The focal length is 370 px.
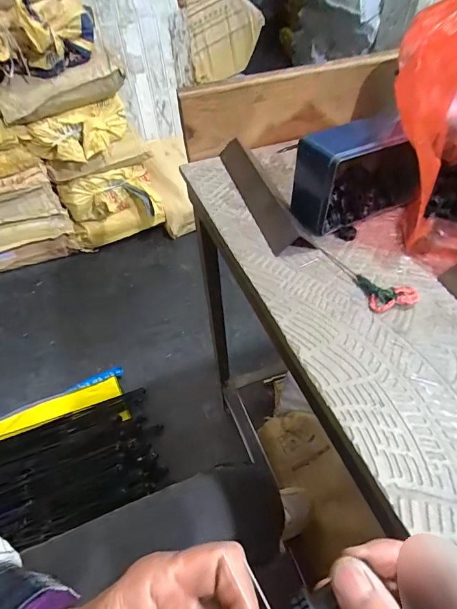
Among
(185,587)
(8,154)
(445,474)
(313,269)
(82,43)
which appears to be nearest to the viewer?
(185,587)

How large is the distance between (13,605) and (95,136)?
148.6 cm

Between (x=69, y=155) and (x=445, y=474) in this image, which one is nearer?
(x=445, y=474)

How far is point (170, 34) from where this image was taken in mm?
1775

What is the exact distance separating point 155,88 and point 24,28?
0.970m

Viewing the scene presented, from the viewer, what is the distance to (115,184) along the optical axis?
166.6cm

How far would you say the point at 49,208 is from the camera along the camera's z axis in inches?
61.99

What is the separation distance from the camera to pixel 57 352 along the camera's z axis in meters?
1.349

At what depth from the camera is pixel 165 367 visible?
1271mm

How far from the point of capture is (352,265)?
0.401 m

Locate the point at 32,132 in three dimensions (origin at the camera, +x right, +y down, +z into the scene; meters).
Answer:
(-0.750, -0.660, 1.420)

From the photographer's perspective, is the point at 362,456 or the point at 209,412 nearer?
the point at 362,456

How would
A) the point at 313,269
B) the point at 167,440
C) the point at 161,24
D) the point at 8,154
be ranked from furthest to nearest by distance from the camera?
the point at 161,24, the point at 8,154, the point at 167,440, the point at 313,269

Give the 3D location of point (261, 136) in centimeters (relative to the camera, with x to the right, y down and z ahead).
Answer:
(5.3, -26.7, 58.7)

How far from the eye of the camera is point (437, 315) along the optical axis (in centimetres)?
35.0

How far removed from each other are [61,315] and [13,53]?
0.907m

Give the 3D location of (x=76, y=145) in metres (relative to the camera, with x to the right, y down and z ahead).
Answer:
(-0.589, -0.617, 1.440)

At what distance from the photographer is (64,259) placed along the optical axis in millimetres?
1741

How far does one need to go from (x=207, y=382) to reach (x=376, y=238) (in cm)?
87.2

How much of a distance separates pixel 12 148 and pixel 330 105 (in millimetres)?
1320

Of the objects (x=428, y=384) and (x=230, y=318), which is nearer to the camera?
(x=428, y=384)

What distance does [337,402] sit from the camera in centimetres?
29.2

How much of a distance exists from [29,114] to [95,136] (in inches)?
9.53
